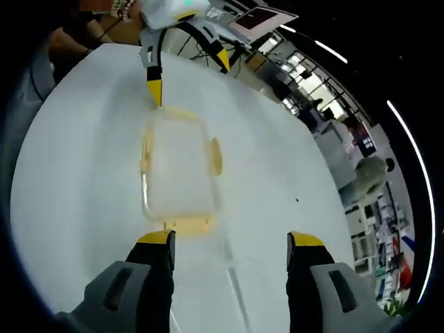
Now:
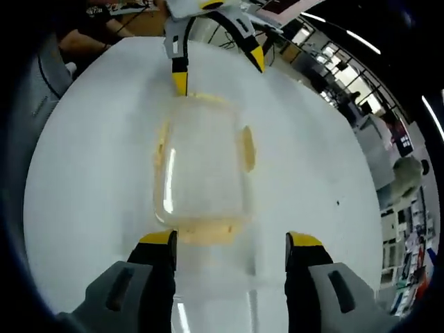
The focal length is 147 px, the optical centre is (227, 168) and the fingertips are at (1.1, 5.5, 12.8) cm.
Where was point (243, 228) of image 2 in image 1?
[216, 222]
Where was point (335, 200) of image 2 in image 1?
[294, 197]
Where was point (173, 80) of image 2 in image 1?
[148, 89]
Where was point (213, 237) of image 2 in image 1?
[193, 228]
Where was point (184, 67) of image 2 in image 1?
[158, 75]
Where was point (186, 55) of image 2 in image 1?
[160, 64]
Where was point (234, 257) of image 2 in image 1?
[210, 246]
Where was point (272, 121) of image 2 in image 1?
[236, 132]
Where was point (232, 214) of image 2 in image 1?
[205, 210]
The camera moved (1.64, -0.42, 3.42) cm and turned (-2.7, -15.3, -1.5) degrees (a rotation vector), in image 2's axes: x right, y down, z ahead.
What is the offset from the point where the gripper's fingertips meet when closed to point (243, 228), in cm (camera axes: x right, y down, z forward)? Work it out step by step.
Match in image 1: (216, 222)
Lens distortion: too large to triangulate
Depth ~ 15.9 cm
Right of the camera ~ 1.8 cm
Down from the camera ~ 6.9 cm
Offset = (right, down, depth) - fingertips = (1.8, 6.9, 15.9) - (1.1, 5.5, 12.8) = (0.7, 1.4, 3.1) cm
Between the fingers? no
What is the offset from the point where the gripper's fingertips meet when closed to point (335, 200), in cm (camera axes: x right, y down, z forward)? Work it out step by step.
Match in image 1: (294, 197)
Lens distortion: too large to triangulate
Depth ~ 25.6 cm
Right of the camera ~ 23.7 cm
Down from the camera ~ 6.9 cm
Offset = (right, down, depth) - fingertips = (23.7, 6.9, 25.6) - (1.1, 5.5, 12.8) = (22.6, 1.4, 12.8) cm
Between the fingers? no
